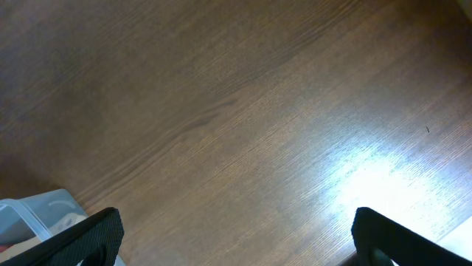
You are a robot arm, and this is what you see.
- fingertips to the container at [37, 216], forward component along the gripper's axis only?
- Still 5 inches.
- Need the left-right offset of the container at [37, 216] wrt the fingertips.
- Should be 9 inches left.
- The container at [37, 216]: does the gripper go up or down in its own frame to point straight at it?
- It's down in the gripper's frame.
